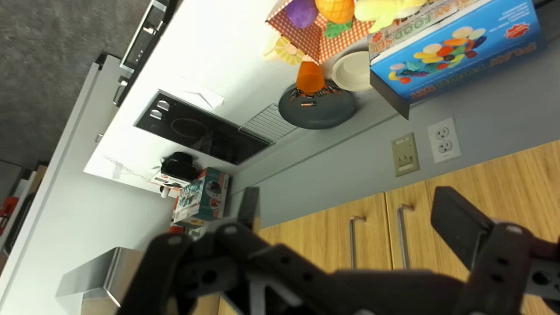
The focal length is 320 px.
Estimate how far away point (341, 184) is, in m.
1.053
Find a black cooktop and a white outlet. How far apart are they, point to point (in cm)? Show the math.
Black cooktop: pixel (173, 119), depth ≈ 124.8 cm
White outlet: pixel (442, 132), depth ≈ 82.7 cm
Gap in the image plane ≈ 83.7 cm
Depth gap = 124.8 - 82.7 = 42.1 cm
Distance = sqrt(gap in the image plane^2 + depth gap^2) = sqrt(83.7^2 + 42.1^2) = 93.7 cm
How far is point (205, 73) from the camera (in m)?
1.010
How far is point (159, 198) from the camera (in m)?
1.949
